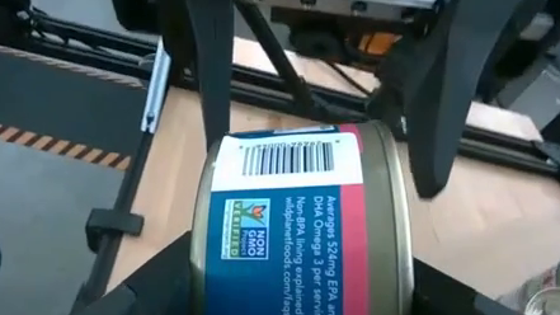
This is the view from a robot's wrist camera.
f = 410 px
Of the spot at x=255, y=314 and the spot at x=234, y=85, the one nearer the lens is the spot at x=255, y=314.
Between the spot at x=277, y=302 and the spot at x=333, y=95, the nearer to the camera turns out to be the spot at x=277, y=302.
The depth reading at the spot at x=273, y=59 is 615 mm.
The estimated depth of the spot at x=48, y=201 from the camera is 1279 mm.
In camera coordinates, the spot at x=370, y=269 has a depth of 71 mm.
